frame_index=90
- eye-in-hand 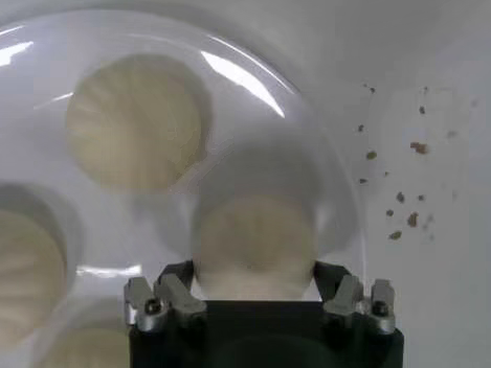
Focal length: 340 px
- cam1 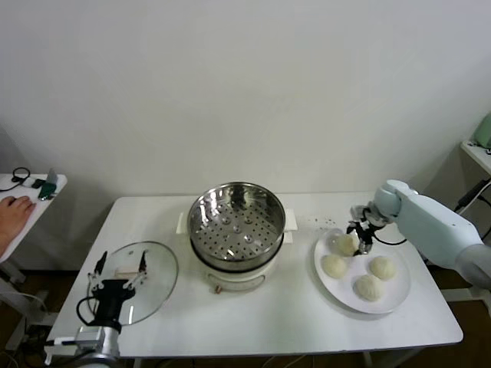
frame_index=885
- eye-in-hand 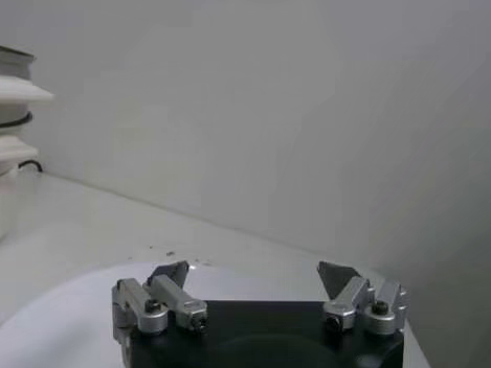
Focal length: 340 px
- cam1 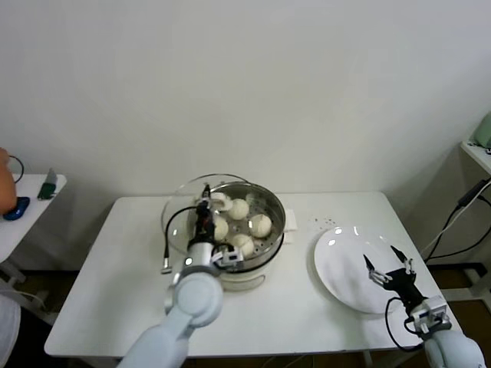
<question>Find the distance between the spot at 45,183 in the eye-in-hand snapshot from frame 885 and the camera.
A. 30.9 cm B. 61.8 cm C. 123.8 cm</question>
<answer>B.</answer>
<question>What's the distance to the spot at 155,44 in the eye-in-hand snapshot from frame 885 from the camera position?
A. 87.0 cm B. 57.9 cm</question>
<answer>B.</answer>
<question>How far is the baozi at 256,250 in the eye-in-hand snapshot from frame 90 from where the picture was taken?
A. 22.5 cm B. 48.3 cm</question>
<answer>A.</answer>
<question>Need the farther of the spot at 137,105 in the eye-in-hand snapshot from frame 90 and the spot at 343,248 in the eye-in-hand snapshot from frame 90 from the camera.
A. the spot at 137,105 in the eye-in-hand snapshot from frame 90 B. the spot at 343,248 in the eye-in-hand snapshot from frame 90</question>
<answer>B.</answer>
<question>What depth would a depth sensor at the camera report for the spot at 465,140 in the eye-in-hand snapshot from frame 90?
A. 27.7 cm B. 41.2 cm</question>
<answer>A.</answer>
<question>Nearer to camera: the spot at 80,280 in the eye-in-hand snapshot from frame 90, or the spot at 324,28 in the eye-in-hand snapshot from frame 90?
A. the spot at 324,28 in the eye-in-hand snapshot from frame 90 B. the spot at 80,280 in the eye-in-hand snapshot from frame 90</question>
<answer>B.</answer>
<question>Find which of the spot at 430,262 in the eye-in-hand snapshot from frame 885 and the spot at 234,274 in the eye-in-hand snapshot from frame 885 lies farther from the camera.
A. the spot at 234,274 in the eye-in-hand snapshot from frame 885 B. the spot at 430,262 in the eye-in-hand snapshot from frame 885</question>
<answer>B.</answer>
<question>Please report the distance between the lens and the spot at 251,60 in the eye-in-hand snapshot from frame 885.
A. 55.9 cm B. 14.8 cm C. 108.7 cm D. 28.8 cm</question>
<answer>A.</answer>
